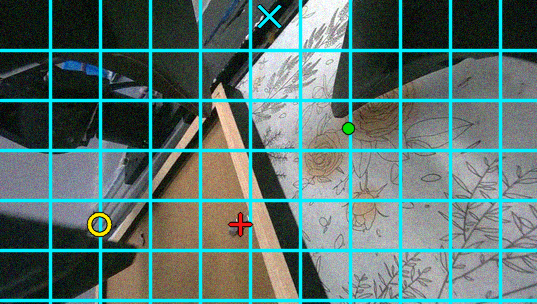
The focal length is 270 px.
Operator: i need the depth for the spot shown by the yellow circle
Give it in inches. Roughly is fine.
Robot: Along the camera's viewing axis, the spot shown by the yellow circle is 19 inches out.
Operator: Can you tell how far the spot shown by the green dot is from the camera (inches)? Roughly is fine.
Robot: The spot shown by the green dot has a depth from the camera of 6 inches.
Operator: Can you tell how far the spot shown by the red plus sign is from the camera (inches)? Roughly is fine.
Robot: The spot shown by the red plus sign appears at a camera distance of 7 inches.
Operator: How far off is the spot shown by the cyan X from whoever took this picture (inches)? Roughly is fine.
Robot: The spot shown by the cyan X sits 9 inches from the camera.
